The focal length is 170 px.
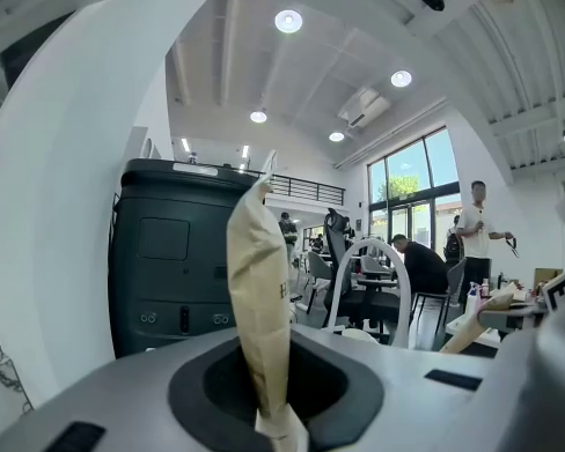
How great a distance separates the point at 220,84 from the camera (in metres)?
4.185

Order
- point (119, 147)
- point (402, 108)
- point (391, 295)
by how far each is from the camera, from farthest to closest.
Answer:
point (402, 108)
point (391, 295)
point (119, 147)

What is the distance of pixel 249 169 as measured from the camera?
5862 millimetres

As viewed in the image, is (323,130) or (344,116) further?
(323,130)

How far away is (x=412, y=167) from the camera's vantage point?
463.7cm

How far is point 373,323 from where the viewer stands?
113.4 centimetres

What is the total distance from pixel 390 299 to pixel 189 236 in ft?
4.453

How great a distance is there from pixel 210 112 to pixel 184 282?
20.225 ft

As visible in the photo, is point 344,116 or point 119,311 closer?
point 119,311

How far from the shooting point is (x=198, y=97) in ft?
14.701

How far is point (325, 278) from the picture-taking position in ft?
5.507

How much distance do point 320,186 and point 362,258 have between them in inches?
201.35

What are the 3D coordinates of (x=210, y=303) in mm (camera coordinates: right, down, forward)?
(-221, 238, 478)

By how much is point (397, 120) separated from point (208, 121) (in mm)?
5630

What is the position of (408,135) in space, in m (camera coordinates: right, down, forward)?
(3.651, -2.656, 4.294)

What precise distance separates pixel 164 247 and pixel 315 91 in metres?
5.731

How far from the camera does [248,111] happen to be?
5200 millimetres

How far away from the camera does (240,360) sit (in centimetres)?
7.2

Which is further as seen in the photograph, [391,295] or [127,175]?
[391,295]

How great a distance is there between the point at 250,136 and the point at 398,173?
16.330 ft

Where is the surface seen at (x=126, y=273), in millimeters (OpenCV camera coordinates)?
(-456, 133, 390)

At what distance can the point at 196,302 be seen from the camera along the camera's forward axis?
46.0cm

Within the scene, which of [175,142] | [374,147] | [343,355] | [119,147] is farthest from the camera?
[374,147]
